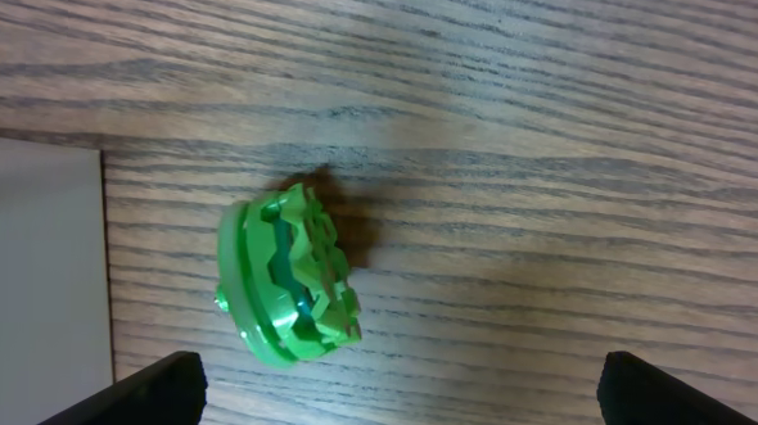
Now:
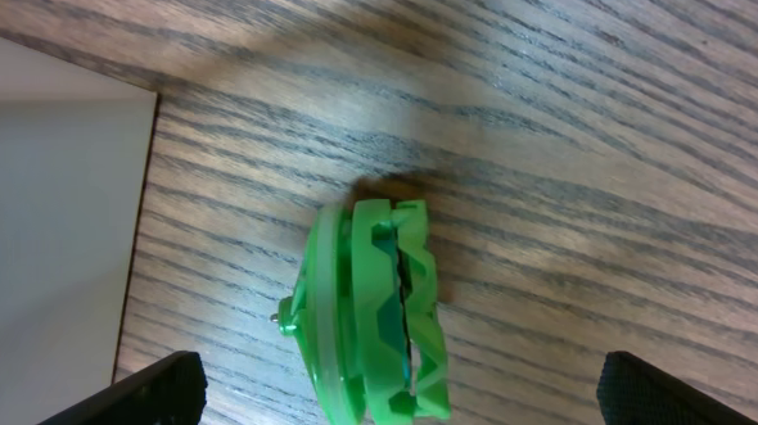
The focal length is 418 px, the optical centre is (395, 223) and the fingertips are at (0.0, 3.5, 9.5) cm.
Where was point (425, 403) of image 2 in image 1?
[324, 329]
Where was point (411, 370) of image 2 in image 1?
[305, 304]
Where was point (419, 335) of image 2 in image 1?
[302, 274]
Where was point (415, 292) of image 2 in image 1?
[295, 246]
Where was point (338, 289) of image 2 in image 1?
[240, 258]
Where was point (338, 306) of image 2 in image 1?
[242, 273]
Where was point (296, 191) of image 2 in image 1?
[224, 203]
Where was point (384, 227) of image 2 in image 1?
[272, 209]
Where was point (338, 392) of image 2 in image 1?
[261, 340]
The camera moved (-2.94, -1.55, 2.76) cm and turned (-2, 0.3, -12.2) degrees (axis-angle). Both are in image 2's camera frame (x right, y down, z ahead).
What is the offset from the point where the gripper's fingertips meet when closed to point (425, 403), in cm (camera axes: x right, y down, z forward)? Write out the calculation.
Same point in image 1: (324, 329)
Lens distortion: small
With the camera's turn undone = (324, 329) rotated by (2, -0.3, 12.2) degrees = (303, 296)
Disparity in x = 303 − 425 = -122 px
Pixels from centre = 303 − 395 = -92 px
Depth = (focal length × move right − pixels from centre × move ahead) ÷ disparity = (418 × (-2.94) − (-92) × 2.76) ÷ (-122) = (-1228.92 − (-253.92)) ÷ (-122) = -975 ÷ (-122) = 8.0 cm
Right of the camera = (x − centre x) × depth ÷ focal length = (425 − 395) × 8.0 ÷ 418 = 0.6 cm
Down from the camera = (y − centre y) × depth ÷ focal length = (403 − 223) × 8.0 ÷ 418 = 3.4 cm
Offset = (right, down, depth) − fingertips = (0.6, 3.4, 8.0) − (0.0, 3.5, 9.5) = (0.6, -0.1, -1.5) cm
Would the fingertips close on that exact spot? yes
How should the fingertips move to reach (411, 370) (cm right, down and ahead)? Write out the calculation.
Same point in image 1: (305, 304)
Lens distortion: small
With the camera's turn undone = (305, 304) rotated by (2, -0.3, 12.2) degrees = (290, 268)
Disparity in x = 290 − 411 = -121 px
Pixels from centre = 290 − 395 = -105 px
Depth = (focal length × move right − pixels from centre × move ahead) ÷ disparity = (418 × (-2.94) − (-105) × 2.76) ÷ (-121) = (-1228.92 − (-289.8)) ÷ (-121) = -939.12 ÷ (-121) = 7.8 cm
Right of the camera = (x − centre x) × depth ÷ focal length = (411 − 395) × 7.8 ÷ 418 = 0.3 cm
Down from the camera = (y − centre y) × depth ÷ focal length = (370 − 223) × 7.8 ÷ 418 = 2.7 cm
Offset = (right, down, depth) − fingertips = (0.3, 2.7, 7.8) − (0.0, 3.5, 9.5) = (0.3, -0.8, -1.7) cm
Would the fingertips close on that exact spot? maybe
